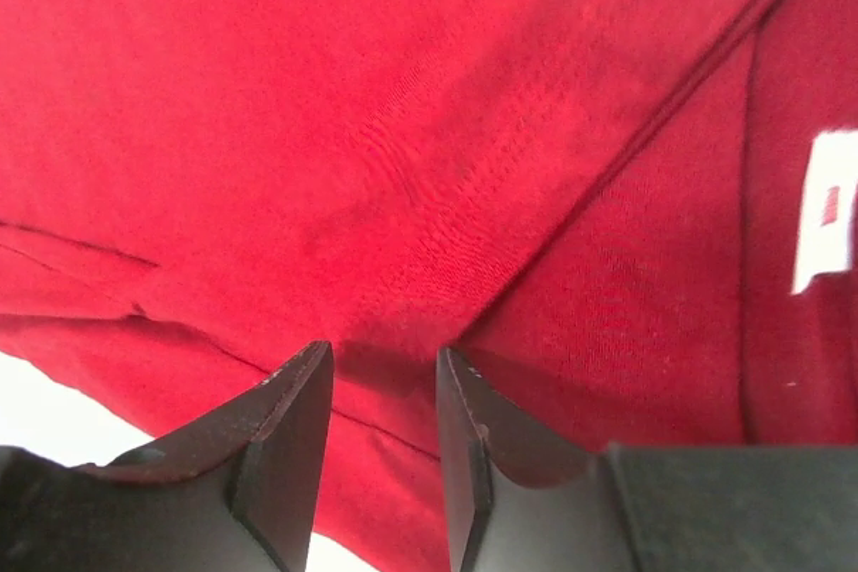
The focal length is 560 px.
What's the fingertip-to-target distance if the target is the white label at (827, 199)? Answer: 10.3 cm
